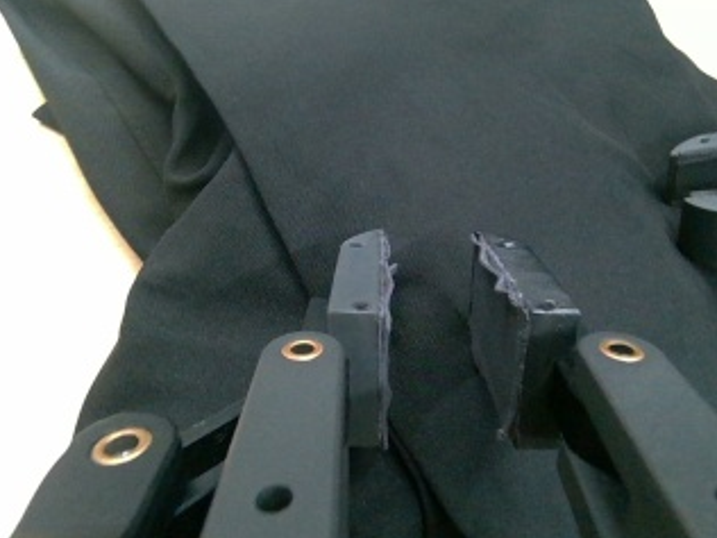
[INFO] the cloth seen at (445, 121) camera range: 17.3 cm
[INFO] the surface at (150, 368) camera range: 10.3 cm
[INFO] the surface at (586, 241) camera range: 16.5 cm
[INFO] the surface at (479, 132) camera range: 17.5 cm
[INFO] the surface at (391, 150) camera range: 16.1 cm
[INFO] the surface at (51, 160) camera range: 14.1 cm
